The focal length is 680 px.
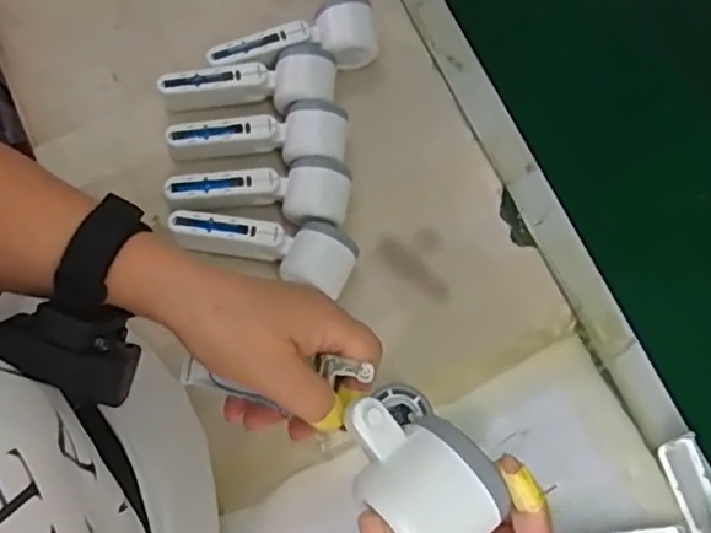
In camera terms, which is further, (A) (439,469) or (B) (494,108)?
(B) (494,108)

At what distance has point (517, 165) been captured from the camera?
0.683m

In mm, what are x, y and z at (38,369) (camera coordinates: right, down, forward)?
(-152, 49, 316)

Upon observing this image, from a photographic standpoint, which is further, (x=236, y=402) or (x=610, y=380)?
(x=610, y=380)

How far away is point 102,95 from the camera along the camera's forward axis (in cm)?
63.9

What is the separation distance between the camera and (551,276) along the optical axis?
671 millimetres

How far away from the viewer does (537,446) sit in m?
0.636

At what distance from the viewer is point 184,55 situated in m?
0.656

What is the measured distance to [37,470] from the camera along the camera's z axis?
238mm

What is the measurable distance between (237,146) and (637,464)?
0.449 meters

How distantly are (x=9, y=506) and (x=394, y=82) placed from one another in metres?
0.549

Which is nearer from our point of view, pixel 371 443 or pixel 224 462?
pixel 371 443

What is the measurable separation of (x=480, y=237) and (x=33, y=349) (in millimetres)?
448

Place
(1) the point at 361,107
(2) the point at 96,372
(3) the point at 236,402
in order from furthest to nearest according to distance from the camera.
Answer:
(1) the point at 361,107
(3) the point at 236,402
(2) the point at 96,372

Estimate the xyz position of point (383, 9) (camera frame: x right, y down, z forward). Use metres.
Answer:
(0.028, -0.262, 0.690)

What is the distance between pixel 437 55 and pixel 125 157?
0.326 meters

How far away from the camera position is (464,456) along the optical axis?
343 mm

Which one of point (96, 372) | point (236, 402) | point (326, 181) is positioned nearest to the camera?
point (96, 372)

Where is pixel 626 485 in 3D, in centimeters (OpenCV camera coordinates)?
(22.8, 18.6, 63.0)

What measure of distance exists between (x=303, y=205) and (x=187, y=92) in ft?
0.509

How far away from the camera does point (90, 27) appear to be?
0.637 metres

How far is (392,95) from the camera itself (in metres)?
0.677

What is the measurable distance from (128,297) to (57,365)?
47 millimetres
